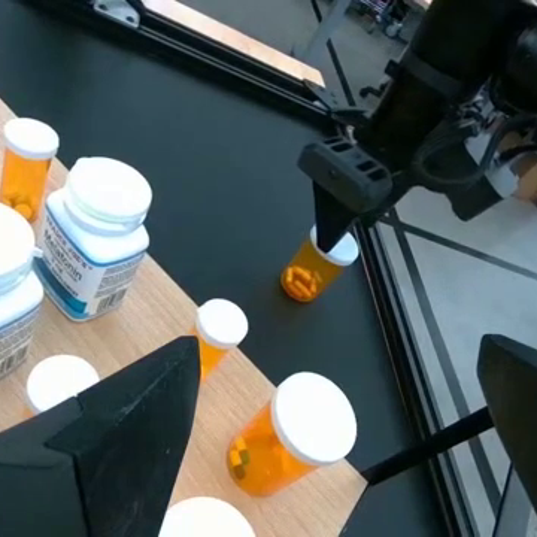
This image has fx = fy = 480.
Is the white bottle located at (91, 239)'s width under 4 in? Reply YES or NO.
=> YES
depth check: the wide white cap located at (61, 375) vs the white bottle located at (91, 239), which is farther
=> It's the white bottle.
